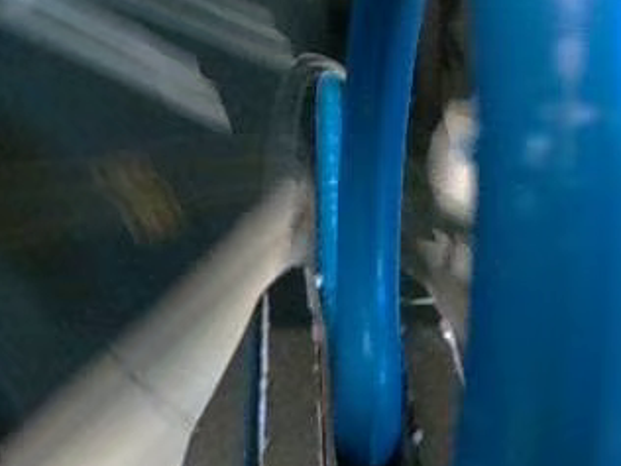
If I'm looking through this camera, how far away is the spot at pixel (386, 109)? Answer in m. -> 0.078 m
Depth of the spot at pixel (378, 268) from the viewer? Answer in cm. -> 8.1 cm
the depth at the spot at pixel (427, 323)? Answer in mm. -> 86 mm
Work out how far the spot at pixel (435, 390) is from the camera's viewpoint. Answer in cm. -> 7.7 cm
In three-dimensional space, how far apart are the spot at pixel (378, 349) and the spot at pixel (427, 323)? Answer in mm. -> 10 mm
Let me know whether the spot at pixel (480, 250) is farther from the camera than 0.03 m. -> Yes
